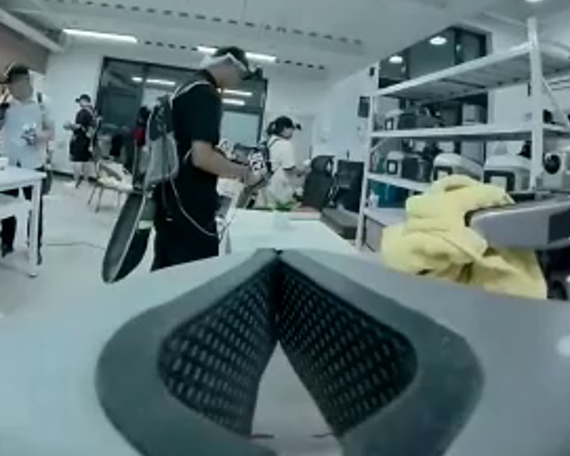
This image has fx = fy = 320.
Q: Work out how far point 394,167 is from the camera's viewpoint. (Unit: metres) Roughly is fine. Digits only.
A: 3.2
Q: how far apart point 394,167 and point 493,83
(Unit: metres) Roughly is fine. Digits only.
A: 1.3
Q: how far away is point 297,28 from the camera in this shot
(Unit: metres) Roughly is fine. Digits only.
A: 3.9
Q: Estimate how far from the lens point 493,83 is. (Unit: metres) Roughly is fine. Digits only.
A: 2.2
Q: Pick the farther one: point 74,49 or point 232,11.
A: point 74,49
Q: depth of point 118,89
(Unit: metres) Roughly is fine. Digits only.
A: 4.6
